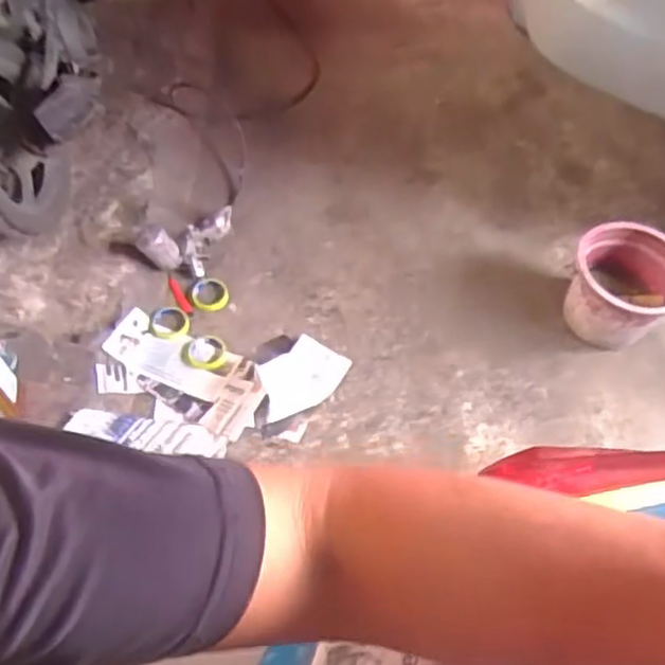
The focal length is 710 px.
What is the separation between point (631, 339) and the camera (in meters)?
1.646

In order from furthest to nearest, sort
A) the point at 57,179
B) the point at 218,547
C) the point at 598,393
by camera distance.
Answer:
the point at 57,179, the point at 598,393, the point at 218,547

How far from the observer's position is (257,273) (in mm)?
1779

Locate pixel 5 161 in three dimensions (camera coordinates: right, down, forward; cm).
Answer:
(-76.9, -40.2, 166.0)

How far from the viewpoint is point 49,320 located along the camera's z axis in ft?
5.521

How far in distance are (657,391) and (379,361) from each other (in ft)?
2.149

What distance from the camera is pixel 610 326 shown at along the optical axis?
161.8 centimetres

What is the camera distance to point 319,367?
1.668 metres

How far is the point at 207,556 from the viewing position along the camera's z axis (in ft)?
0.888

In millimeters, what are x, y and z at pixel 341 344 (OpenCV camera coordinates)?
(21, 29, 1685)

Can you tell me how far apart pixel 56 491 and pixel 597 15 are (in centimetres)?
149.7

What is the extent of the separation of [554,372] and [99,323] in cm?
106.2

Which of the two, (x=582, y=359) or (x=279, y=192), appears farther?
(x=279, y=192)

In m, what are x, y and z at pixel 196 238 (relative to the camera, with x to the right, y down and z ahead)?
(-0.342, -0.235, 1.771)

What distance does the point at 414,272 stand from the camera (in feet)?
5.869

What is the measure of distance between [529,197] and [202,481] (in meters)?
1.823

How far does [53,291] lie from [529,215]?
126.1cm

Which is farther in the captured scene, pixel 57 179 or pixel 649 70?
pixel 57 179

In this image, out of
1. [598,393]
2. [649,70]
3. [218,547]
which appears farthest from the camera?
[598,393]

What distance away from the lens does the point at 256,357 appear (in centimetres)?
165.7

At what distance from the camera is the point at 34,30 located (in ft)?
5.403

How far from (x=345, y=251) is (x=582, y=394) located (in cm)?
67.5
